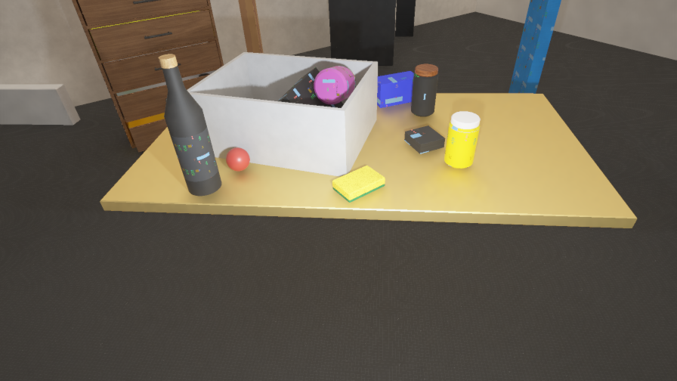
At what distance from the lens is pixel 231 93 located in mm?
1118

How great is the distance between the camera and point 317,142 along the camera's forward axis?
900 millimetres

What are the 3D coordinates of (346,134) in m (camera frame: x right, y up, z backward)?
(0.017, 0.122, -0.875)

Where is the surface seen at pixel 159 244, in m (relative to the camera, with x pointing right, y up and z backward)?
(-0.763, -0.231, -1.704)

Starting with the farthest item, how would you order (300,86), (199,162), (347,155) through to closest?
(300,86) → (347,155) → (199,162)

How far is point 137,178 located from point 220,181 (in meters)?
0.216

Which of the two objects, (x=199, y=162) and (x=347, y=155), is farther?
(x=347, y=155)

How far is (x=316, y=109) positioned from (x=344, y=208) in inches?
8.59

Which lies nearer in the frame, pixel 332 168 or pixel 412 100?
pixel 332 168

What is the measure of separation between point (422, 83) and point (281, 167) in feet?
1.502

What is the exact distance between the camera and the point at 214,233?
174.8 cm

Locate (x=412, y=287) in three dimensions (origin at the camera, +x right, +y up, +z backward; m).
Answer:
(0.275, -0.358, -1.472)

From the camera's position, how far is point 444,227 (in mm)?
1721

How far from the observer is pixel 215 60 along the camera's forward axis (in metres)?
2.362

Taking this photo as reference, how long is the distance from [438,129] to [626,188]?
1355 mm

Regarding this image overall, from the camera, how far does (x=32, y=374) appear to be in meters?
1.256

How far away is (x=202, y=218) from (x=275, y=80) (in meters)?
0.911

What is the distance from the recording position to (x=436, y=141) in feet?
3.286

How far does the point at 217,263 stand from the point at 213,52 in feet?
4.402

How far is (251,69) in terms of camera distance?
117.7cm

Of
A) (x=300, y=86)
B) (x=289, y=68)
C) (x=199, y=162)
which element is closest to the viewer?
(x=199, y=162)

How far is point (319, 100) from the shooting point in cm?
102.7

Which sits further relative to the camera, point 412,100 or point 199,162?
point 412,100
